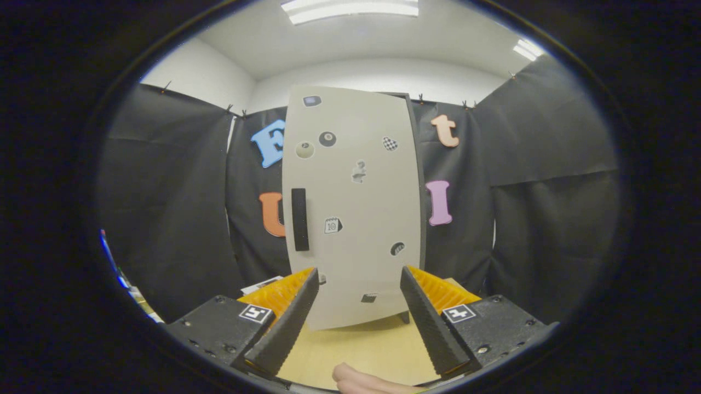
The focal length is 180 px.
<question>Does the black vertical handle at 299,219 lie beyond 56 centimetres of the camera?
A: No B: Yes</question>
<answer>A</answer>
<question>What's the depth to the tall pale shoe cabinet at 356,208?
A: 21.5 centimetres B: 6.3 centimetres C: 39.7 centimetres D: 11.7 centimetres</question>
<answer>C</answer>
<question>How much distance separates the camera from pixel 437,103?
A: 62.6 centimetres B: 104.8 centimetres C: 175.4 centimetres</question>
<answer>B</answer>
<question>Could you estimate how far pixel 333,207 is from the camera?
A: 37.6 centimetres B: 21.8 centimetres</question>
<answer>A</answer>
<question>depth from camera for pixel 265,156
A: 290.5 centimetres B: 205.6 centimetres C: 102.9 centimetres D: 145.5 centimetres</question>
<answer>C</answer>
<question>Check which of pixel 224,148 and pixel 398,319 is farther from the camera.
A: pixel 224,148 B: pixel 398,319</question>
<answer>A</answer>
<question>Quick one: pixel 242,182 or pixel 373,235, which is farther out from the camera?
A: pixel 373,235 B: pixel 242,182</question>
<answer>B</answer>
